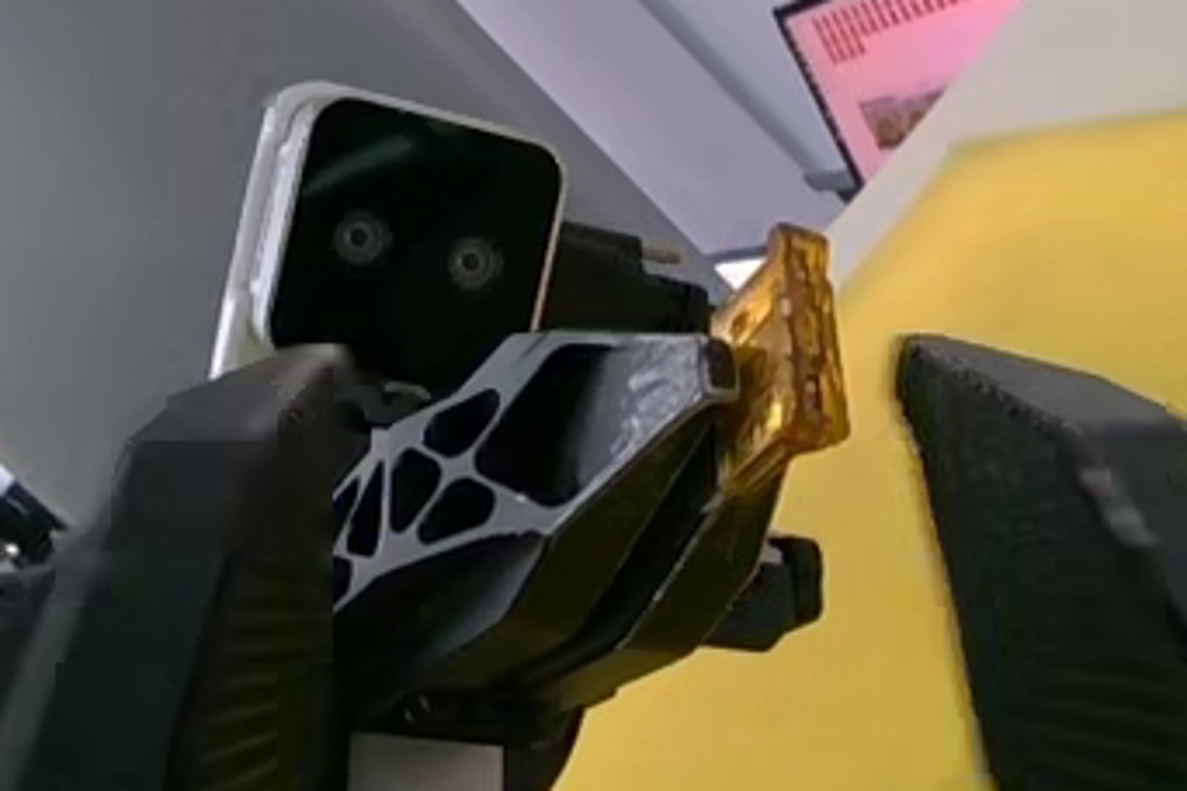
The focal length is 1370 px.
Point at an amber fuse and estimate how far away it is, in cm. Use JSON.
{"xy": [786, 355], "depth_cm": 10.3}
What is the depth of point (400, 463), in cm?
14.9
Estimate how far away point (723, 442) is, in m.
0.108
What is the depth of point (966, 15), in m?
1.040
